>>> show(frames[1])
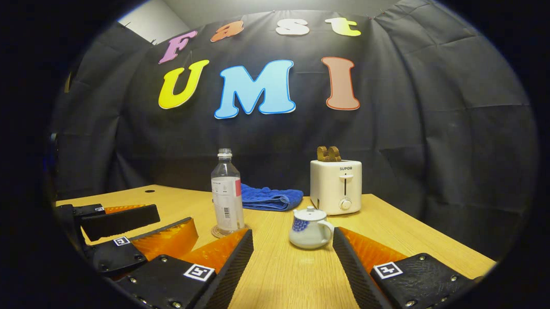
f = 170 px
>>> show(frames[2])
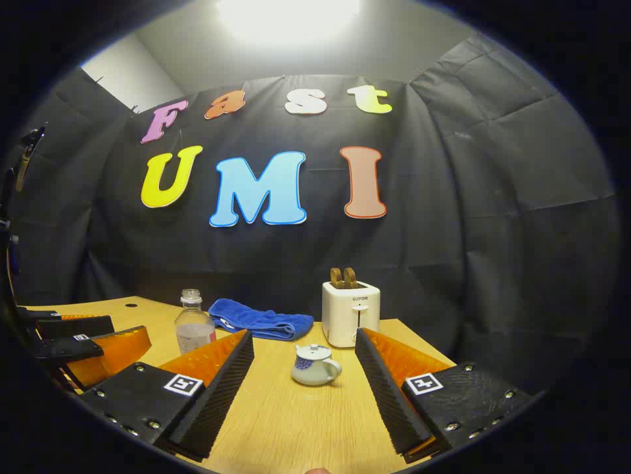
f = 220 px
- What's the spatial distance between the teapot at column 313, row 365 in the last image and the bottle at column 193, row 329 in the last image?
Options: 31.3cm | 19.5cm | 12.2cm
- 19.5cm
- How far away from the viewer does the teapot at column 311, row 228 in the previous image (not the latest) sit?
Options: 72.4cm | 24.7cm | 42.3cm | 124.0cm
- 24.7cm
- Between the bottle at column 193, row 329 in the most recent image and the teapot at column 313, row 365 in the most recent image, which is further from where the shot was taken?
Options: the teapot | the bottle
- the teapot
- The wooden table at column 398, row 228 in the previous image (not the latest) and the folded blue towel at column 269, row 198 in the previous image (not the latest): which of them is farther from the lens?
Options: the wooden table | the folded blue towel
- the folded blue towel
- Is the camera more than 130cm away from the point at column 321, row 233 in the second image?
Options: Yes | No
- No
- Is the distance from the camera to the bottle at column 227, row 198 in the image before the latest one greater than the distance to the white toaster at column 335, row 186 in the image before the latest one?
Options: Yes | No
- No
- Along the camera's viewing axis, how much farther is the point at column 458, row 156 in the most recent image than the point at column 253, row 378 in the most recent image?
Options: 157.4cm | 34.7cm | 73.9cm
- 34.7cm
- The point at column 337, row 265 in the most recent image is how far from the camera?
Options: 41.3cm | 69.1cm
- 69.1cm
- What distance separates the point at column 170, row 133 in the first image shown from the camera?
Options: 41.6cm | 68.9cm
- 68.9cm
